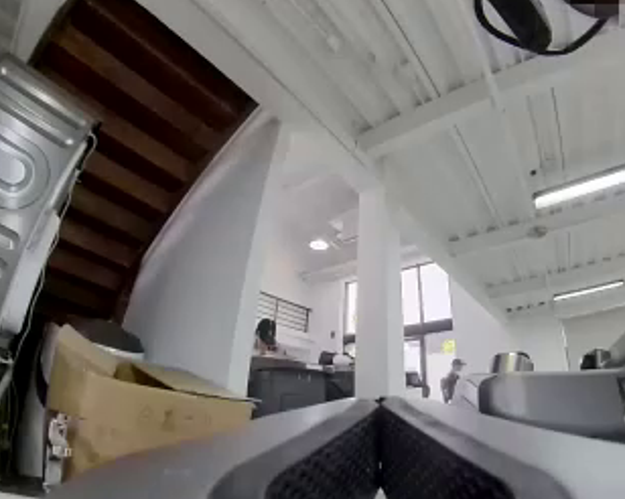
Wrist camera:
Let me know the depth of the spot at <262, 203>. 1.59 m
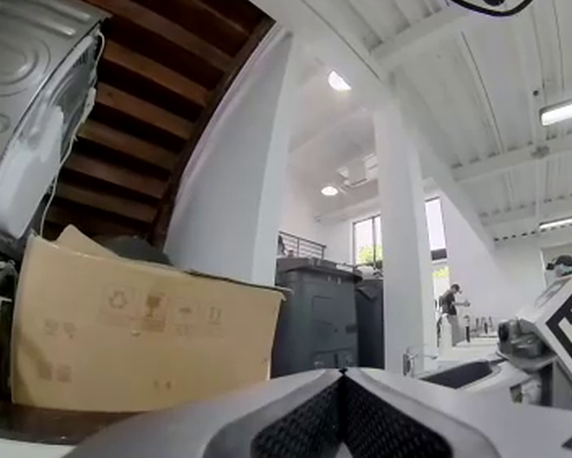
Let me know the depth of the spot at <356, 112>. 3.51 m
